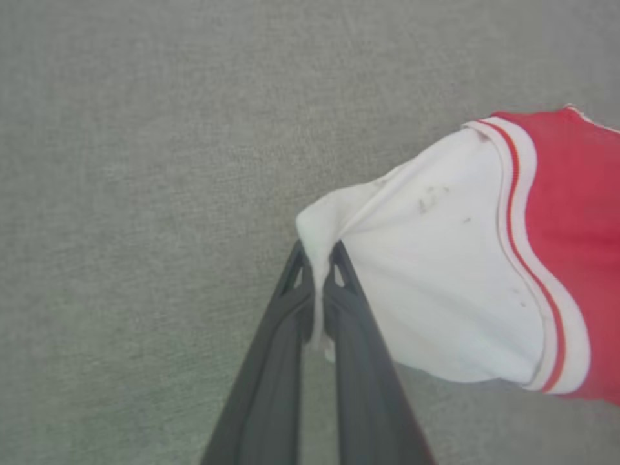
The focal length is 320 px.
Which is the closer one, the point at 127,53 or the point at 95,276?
the point at 95,276

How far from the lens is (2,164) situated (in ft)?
0.559

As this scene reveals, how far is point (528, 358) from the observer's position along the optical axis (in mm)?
140

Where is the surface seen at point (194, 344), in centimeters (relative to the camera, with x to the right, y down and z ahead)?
(-5.2, 5.1, 14.9)

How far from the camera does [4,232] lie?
6.34 inches

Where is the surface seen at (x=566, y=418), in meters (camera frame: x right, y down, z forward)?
(0.130, 0.095, 0.149)

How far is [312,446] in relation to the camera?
142mm

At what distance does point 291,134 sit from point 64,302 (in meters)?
0.136

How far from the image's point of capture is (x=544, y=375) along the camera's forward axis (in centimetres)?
14.2

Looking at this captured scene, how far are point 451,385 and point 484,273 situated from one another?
2.22 inches

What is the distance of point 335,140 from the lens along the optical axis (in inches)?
6.81

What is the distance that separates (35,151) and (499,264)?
0.806 feet

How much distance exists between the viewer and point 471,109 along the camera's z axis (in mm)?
180

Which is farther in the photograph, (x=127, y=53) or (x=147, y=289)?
(x=127, y=53)

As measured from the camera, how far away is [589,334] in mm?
145

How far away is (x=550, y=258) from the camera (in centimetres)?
15.5

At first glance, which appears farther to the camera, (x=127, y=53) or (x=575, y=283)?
(x=127, y=53)

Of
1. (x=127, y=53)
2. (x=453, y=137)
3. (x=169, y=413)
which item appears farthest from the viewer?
(x=127, y=53)

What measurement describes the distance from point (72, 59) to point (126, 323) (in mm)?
159

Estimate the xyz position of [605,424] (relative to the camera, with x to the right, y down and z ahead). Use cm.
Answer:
(15.5, 10.2, 15.0)

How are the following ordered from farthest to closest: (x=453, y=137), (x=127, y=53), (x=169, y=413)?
(x=127, y=53), (x=453, y=137), (x=169, y=413)

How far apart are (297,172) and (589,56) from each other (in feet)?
0.725

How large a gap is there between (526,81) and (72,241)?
274mm
